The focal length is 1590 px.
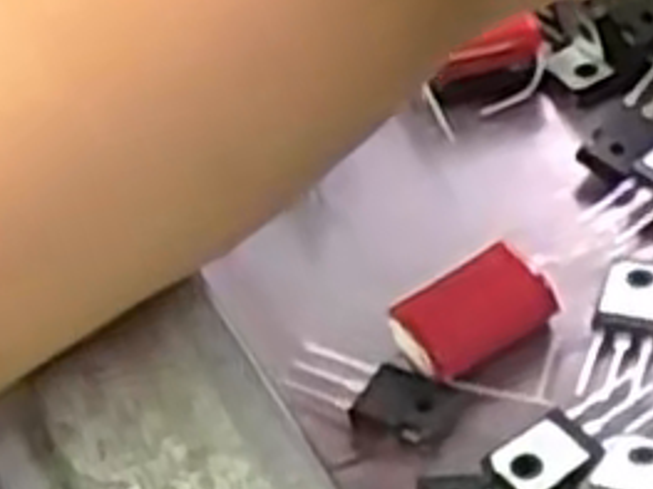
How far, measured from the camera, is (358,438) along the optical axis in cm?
34.2

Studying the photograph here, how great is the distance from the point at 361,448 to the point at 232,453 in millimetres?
77

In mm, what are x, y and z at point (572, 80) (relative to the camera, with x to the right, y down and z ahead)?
(63, -42, 409)

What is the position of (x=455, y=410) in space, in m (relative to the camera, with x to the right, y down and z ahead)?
(0.027, 0.035, 0.340)

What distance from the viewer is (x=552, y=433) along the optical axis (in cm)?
32.8

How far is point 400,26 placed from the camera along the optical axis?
0.291 m

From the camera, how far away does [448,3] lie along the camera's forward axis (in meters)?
0.292

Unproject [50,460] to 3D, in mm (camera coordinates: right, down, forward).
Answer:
(-48, 38, 278)

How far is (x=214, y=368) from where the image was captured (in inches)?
11.18

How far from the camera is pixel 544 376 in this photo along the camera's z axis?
34.7cm

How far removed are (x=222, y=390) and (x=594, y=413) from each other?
92 millimetres

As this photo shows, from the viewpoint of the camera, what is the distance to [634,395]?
1.105 feet

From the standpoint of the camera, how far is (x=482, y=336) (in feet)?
1.147

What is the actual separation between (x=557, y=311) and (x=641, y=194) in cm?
3.8

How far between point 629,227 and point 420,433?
0.244 feet

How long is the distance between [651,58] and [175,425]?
0.186 metres

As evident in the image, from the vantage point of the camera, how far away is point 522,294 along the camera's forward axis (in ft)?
1.161
